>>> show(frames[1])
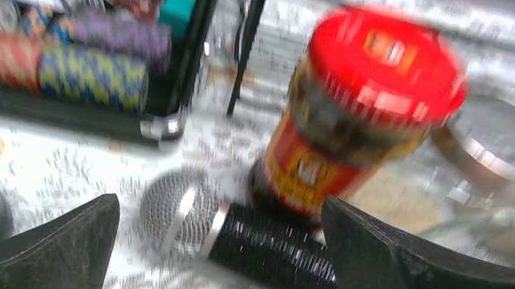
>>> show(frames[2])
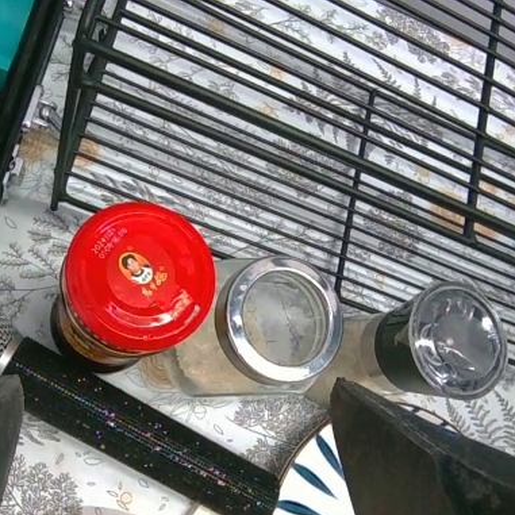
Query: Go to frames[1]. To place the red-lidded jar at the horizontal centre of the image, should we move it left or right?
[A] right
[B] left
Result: B
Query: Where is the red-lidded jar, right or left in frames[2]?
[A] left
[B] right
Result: A
